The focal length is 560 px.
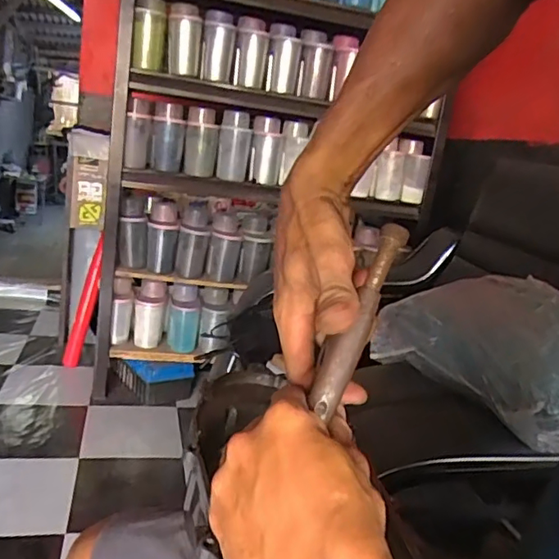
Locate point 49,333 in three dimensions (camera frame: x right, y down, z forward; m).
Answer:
(-0.984, 0.230, 2.402)

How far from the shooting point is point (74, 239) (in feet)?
7.535

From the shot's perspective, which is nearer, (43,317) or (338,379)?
(338,379)

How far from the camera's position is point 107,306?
6.147ft

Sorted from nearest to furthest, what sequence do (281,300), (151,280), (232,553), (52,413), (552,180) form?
1. (232,553)
2. (281,300)
3. (552,180)
4. (52,413)
5. (151,280)

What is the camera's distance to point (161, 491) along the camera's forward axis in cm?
147.2

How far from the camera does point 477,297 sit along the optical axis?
2.955ft

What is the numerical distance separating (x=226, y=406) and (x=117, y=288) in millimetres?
1432

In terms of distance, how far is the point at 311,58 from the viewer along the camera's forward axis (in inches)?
69.32

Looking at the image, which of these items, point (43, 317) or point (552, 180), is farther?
point (43, 317)

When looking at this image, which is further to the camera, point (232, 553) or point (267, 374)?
point (267, 374)

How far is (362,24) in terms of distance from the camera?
174.2 cm

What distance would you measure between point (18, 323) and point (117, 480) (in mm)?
1263

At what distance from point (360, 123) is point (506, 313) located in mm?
520

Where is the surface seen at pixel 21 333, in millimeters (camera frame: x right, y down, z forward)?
(-1074, 224, 2337)

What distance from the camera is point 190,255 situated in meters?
1.813

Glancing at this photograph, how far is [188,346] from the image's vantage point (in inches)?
75.62

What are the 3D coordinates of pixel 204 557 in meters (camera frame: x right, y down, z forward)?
(-0.043, 0.161, 0.324)

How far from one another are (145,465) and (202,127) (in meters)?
1.011

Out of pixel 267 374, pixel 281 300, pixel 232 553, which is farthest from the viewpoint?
pixel 267 374

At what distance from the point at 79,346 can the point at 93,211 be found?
51.1cm

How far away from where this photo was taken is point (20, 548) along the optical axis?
1.125m

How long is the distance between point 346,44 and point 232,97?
40.3cm
